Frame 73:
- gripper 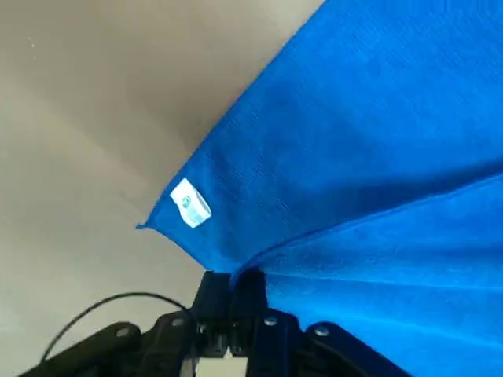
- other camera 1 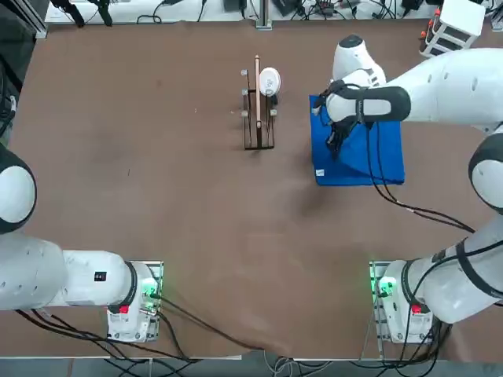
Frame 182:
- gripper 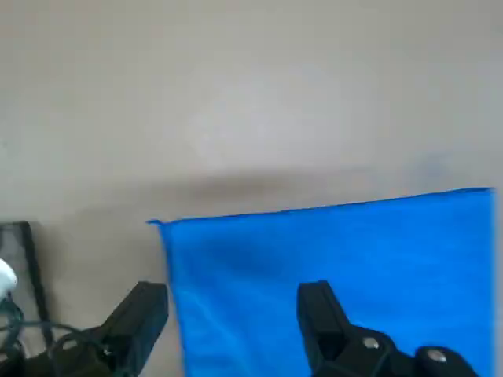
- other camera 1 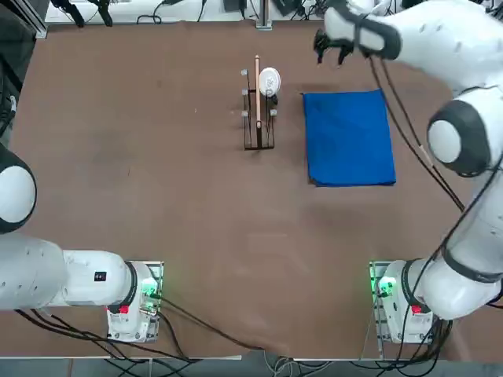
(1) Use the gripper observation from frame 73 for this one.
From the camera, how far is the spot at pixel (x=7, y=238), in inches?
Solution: 11.6 inches
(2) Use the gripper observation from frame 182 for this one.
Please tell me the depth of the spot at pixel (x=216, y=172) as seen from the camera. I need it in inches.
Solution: 13.1 inches
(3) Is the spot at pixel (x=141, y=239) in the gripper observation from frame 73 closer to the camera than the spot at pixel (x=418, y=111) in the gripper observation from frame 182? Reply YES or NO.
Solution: YES
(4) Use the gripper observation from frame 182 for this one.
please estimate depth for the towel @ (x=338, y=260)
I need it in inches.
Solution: 13.5 inches
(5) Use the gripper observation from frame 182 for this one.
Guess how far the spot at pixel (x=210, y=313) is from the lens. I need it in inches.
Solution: 13.8 inches
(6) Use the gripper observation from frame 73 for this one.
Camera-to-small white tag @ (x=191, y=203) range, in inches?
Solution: 9.4 inches
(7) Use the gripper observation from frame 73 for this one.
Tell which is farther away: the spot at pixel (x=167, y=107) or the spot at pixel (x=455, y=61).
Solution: the spot at pixel (x=167, y=107)
